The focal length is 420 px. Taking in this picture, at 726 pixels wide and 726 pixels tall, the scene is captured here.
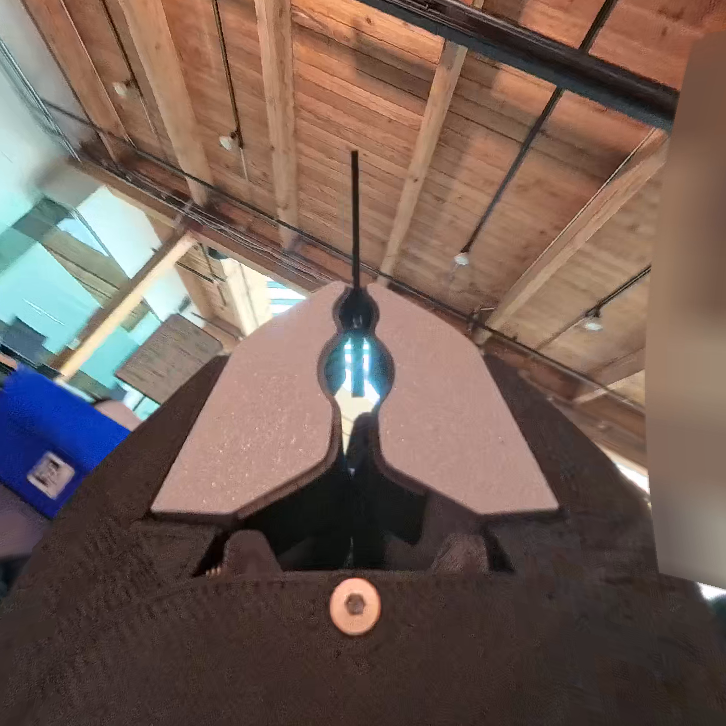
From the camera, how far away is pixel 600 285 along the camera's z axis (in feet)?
11.247

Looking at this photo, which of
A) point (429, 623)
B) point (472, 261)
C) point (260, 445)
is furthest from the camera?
point (472, 261)

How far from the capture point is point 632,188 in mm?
2327

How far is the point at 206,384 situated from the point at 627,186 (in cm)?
291.8

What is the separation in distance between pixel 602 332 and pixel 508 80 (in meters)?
2.499

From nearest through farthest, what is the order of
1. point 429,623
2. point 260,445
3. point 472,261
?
point 429,623, point 260,445, point 472,261

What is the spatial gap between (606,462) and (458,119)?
323.8 cm

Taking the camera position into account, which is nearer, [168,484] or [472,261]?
[168,484]

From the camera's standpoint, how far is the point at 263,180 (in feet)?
14.367

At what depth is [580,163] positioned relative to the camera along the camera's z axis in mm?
2625

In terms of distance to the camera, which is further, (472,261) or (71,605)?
(472,261)

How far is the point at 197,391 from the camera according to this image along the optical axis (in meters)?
0.086

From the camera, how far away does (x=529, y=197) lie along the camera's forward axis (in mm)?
3023

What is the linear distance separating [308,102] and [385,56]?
0.880 meters

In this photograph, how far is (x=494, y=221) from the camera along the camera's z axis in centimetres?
337.5

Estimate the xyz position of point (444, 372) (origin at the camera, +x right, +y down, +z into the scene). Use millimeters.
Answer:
(17, 1, 91)

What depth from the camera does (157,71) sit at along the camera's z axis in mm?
3335

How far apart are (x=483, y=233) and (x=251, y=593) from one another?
383.5 cm

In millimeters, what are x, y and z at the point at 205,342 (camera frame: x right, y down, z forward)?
(-636, -95, 1686)

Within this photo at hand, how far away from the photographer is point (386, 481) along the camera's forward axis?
0.072 m

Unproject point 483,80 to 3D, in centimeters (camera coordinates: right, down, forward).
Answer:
(75.1, -177.0, 243.6)
